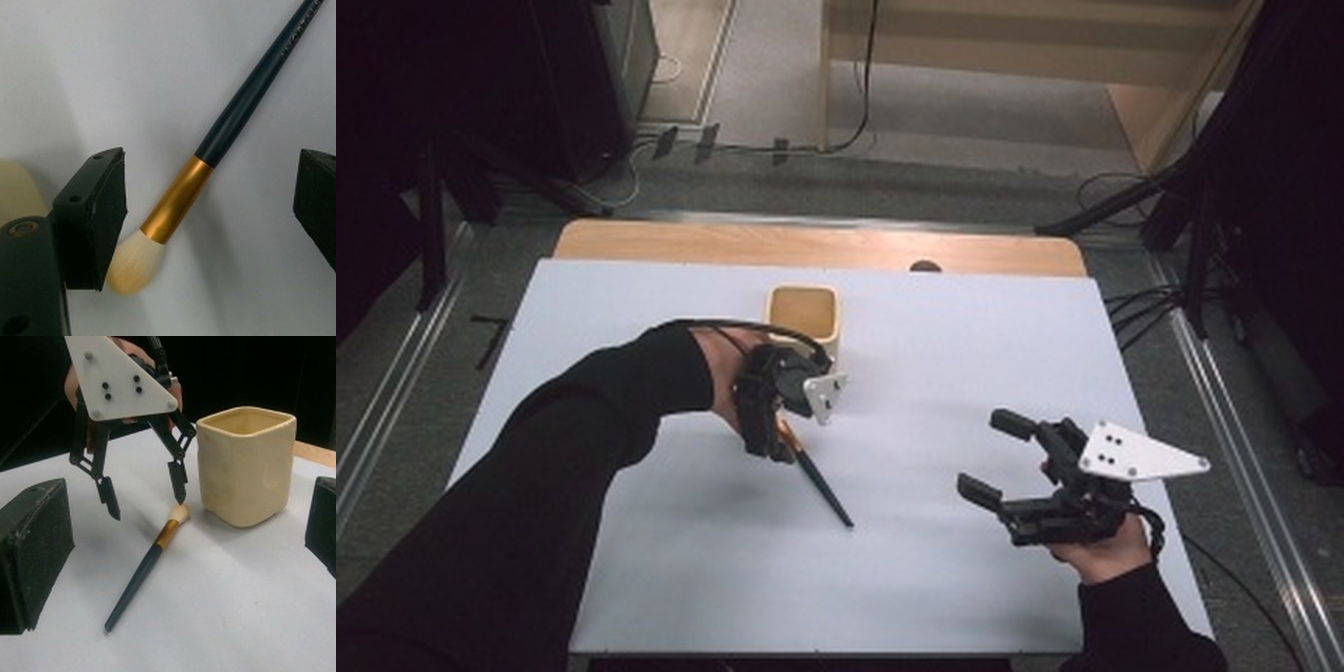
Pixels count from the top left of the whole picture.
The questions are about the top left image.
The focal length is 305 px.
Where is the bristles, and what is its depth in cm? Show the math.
Position in the image: (135, 265)
Edge pixels: (117, 291), (149, 240)
Span in pixels = sqrt((149 - 117)**2 + (291 - 240)**2) = 60 px
Real span ~ 3.0 cm
Depth = focal length * real span / span in pixels = 305 * 3.0 / 60 = 15.2 cm
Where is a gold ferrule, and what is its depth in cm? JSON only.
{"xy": [177, 200], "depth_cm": 14.7}
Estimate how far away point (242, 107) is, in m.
0.14
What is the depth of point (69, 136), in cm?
15.8
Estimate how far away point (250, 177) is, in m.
0.15
